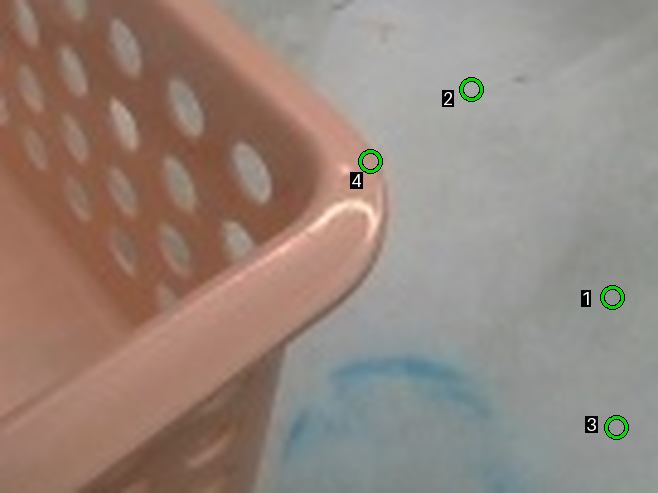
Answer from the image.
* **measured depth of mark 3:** 8.0 inches
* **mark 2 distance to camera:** 10.0 inches
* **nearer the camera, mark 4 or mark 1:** mark 4
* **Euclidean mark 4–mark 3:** 4.1 inches
